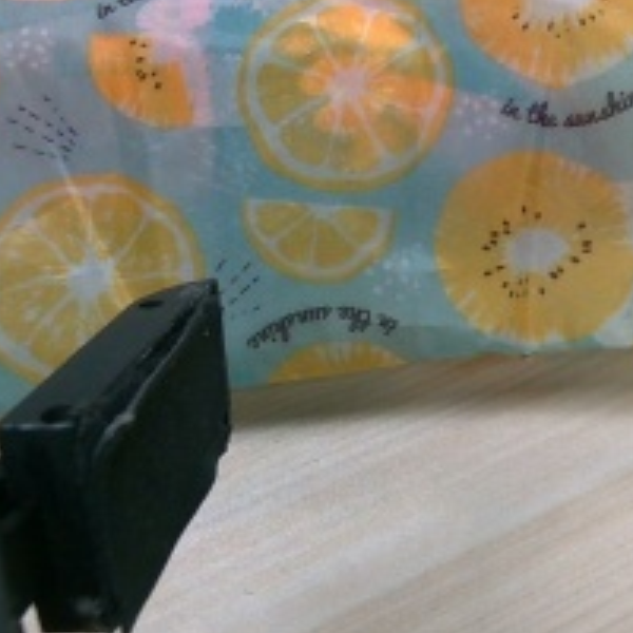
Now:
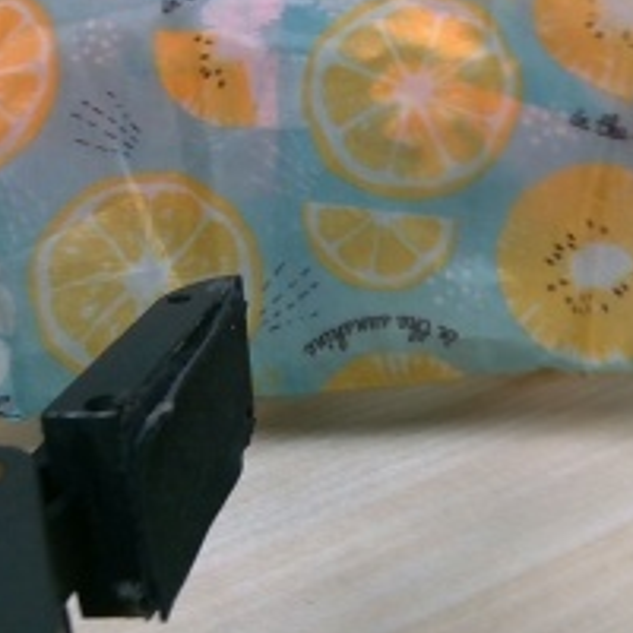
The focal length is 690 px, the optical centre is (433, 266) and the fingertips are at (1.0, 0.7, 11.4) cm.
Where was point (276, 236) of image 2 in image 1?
[216, 233]
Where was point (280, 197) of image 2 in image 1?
[219, 194]
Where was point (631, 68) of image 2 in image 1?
[557, 56]
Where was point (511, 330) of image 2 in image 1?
[450, 317]
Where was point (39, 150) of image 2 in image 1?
out of view
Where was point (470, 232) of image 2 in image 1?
[407, 222]
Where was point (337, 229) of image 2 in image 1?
[276, 224]
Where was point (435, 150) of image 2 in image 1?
[370, 142]
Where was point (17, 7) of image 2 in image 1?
out of view
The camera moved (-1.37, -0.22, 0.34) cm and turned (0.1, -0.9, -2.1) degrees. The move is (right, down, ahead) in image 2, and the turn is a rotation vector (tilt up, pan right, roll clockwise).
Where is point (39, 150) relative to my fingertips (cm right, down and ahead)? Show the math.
In image 1: out of view, so can't triangulate
Depth by eye: about 16.6 cm
Right of the camera = (x - centre x) * depth / focal length = (39 - 433) * 16.6 / 690 = -9.5 cm
Down from the camera = (y - centre y) * depth / focal length = (150 - 266) * 16.6 / 690 = -2.8 cm
From the fingertips = (right, down, depth) - fingertips = (-9.5, -2.8, 16.6) - (1.0, 0.7, 11.4) = (-10.5, -3.5, 5.2) cm
Would closing now pinch that exact spot? no
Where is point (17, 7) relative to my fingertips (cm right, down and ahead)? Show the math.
In image 1: out of view, so can't triangulate
Depth by eye: about 17.5 cm
Right of the camera: about -10.7 cm
Down from the camera: about -6.6 cm
From the fingertips = (right, down, depth) - fingertips = (-10.7, -6.6, 17.5) - (1.0, 0.7, 11.4) = (-11.7, -7.3, 6.1) cm
Would closing now pinch that exact spot? no
